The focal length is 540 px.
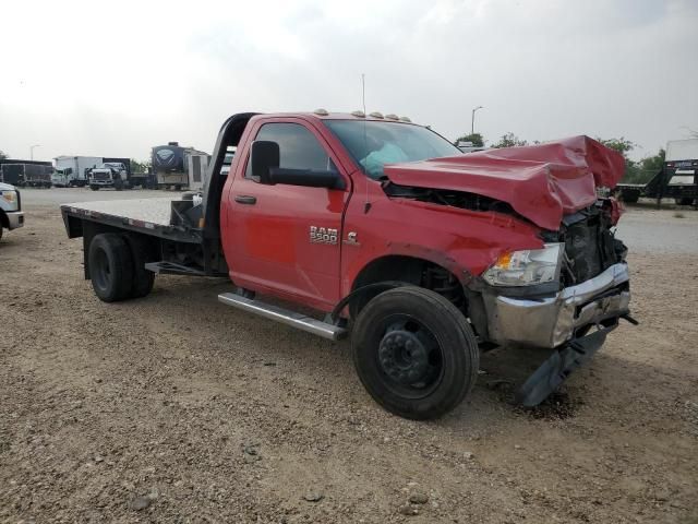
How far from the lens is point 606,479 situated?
2.81 m

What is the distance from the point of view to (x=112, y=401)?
3.65m

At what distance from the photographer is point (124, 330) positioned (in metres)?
5.23

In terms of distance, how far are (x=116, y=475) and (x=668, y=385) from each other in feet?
12.3

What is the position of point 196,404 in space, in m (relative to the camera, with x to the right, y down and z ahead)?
(-1.02, 0.95, 3.63)

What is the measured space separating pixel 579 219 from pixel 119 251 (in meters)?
4.75

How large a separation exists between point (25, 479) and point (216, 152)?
126 inches

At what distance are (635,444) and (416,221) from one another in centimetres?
184

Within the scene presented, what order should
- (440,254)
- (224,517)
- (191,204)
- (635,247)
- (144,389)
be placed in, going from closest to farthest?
(224,517)
(440,254)
(144,389)
(191,204)
(635,247)

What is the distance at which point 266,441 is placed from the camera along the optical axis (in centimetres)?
316

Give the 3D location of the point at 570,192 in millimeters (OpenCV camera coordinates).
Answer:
(1396, -435, 3400)

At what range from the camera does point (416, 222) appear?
3393mm

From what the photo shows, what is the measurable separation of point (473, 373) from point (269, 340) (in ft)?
7.72

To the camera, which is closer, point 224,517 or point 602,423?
point 224,517

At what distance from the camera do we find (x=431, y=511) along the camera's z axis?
2551 mm

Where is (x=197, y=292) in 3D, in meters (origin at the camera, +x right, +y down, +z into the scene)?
(-1.90, 0.38, 6.80)

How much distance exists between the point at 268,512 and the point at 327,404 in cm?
119

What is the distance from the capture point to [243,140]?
15.6ft

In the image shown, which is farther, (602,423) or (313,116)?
(313,116)

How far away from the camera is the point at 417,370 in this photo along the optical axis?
3.32 meters

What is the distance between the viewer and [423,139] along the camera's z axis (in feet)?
15.7

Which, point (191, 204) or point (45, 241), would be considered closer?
point (191, 204)

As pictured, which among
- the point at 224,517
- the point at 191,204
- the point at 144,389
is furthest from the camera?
the point at 191,204
